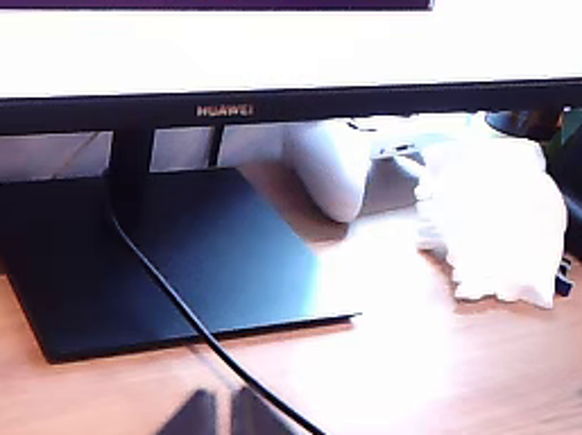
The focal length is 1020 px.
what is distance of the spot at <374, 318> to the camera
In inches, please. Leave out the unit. 23.5
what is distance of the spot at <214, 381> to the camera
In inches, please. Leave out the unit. 20.3
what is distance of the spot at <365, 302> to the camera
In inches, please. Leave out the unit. 24.0
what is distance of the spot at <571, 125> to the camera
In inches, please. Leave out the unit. 29.9
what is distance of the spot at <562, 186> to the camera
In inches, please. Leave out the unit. 29.4
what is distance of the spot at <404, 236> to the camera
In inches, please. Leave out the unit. 27.2
